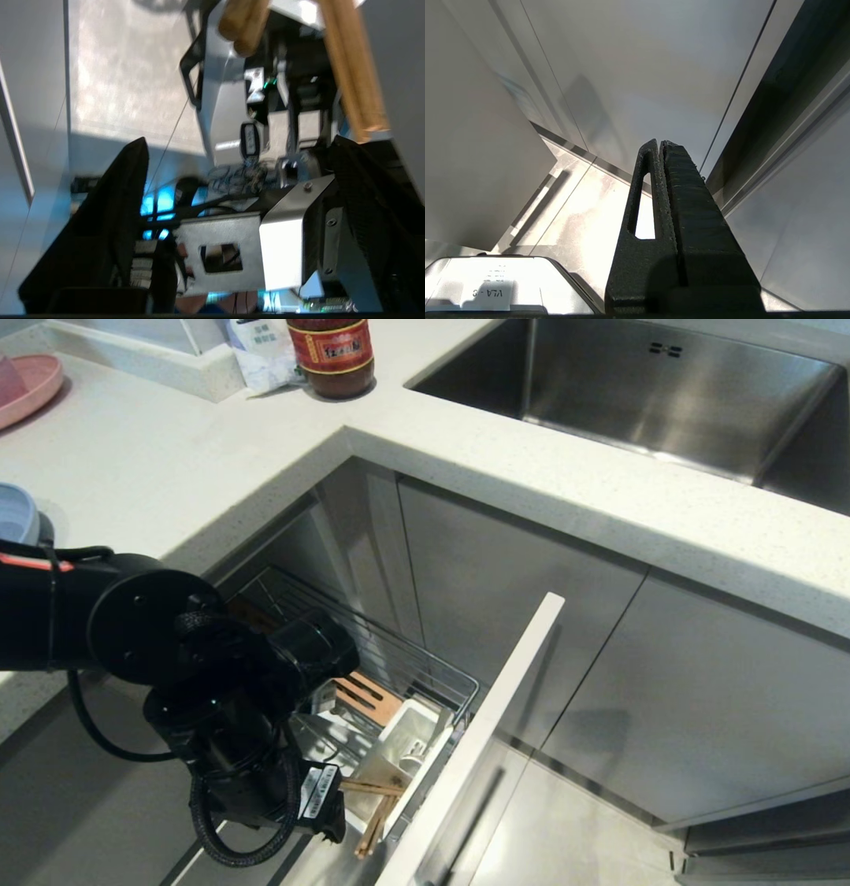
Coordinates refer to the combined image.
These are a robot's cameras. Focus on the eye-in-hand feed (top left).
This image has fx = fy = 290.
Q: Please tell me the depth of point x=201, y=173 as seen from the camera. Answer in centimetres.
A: 140.4
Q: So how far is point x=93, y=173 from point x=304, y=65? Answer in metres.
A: 1.088
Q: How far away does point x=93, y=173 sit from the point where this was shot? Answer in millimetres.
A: 1352
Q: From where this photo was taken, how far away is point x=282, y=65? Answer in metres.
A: 0.621
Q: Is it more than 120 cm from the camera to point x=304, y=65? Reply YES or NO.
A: NO
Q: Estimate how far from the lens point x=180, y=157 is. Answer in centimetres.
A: 128.5
